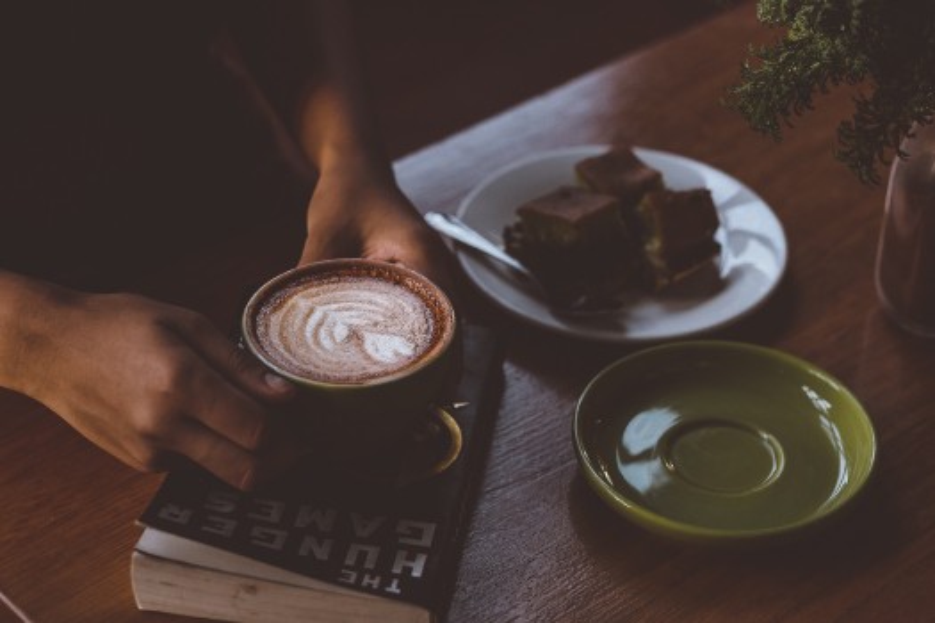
Query: Set the gripper width for the cup of coffee at (x=355, y=346): how wide is it?
Result: around 96 millimetres
Query: Give me a length estimate for the white plate at (x=640, y=312).
Result: around 183 millimetres
Query: How much length does the green saucer at (x=723, y=442) have?
Result: around 145 millimetres
